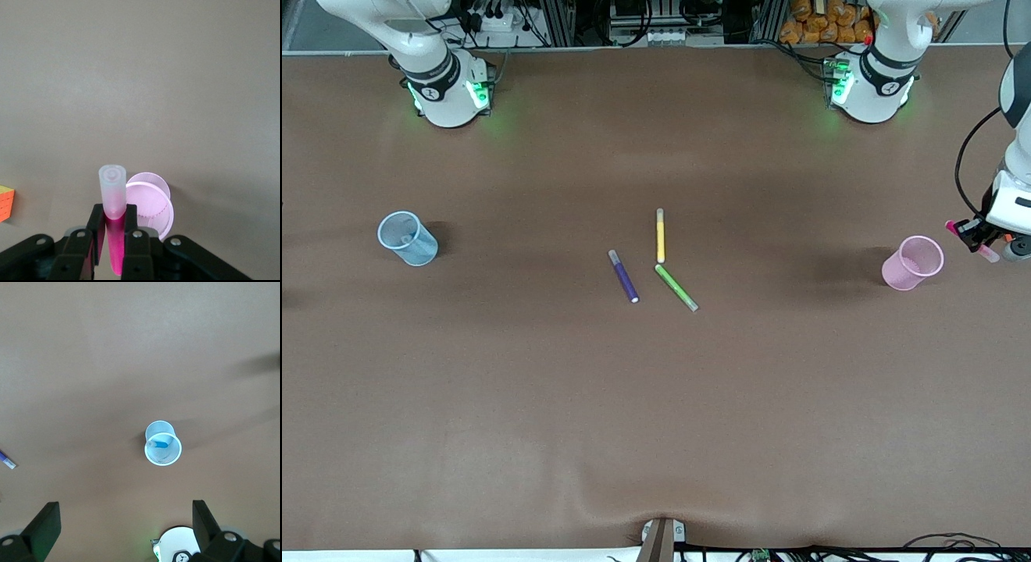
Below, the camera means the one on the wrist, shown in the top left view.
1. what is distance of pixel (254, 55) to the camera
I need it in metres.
0.381 metres
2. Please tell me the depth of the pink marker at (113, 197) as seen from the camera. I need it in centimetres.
13.7 centimetres
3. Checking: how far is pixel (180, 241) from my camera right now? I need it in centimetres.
11.0 centimetres
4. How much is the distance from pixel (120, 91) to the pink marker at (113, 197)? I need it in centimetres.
29.8 centimetres
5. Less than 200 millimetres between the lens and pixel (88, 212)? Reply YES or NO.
NO
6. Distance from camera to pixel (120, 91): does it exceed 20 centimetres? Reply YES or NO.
YES
